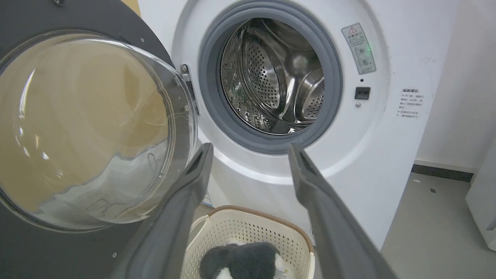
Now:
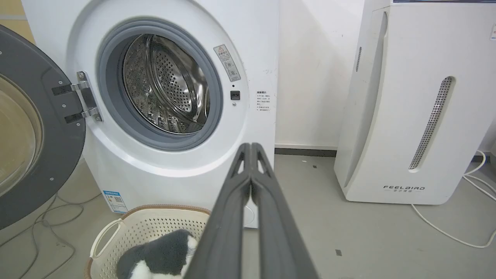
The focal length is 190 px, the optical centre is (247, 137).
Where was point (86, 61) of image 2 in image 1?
[190, 52]
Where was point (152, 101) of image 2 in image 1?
[240, 96]
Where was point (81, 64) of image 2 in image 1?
[185, 56]
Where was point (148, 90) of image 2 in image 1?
[238, 84]
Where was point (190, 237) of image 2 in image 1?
[277, 255]
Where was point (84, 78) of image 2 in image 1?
[187, 71]
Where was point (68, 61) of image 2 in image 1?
[174, 53]
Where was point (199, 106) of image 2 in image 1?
[287, 102]
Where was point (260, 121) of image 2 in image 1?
[397, 130]
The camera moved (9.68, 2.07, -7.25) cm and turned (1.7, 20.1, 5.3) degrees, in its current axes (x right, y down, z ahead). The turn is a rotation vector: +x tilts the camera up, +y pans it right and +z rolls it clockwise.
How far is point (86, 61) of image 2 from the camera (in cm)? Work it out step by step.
Match in image 1: (190, 52)
Lens distortion: too large to triangulate
Estimated depth ≈ 46.6 cm
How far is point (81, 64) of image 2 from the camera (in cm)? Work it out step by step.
Match in image 1: (185, 56)
Lens distortion: too large to triangulate
Estimated depth ≈ 47.1 cm
